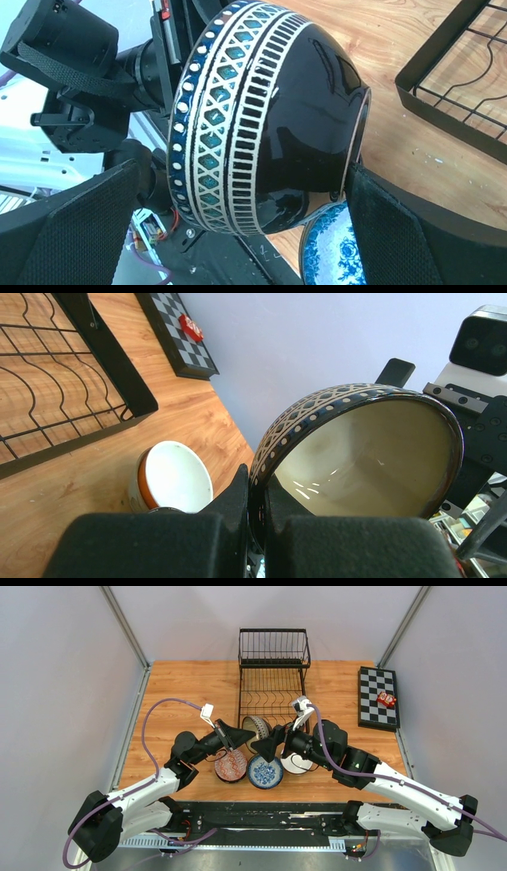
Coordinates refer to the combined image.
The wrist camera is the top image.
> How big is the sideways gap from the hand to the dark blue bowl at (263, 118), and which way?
0.4 inches right
